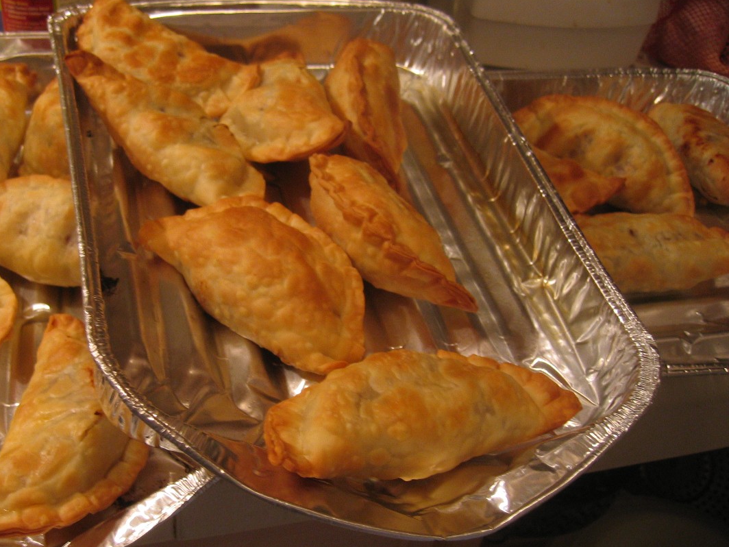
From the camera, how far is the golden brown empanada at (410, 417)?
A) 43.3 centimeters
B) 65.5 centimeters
A
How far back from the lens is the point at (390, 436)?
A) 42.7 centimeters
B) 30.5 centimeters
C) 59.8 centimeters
A
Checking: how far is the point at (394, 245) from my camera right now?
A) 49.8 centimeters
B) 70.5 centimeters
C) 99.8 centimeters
A
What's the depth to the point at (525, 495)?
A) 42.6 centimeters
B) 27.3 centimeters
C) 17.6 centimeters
A
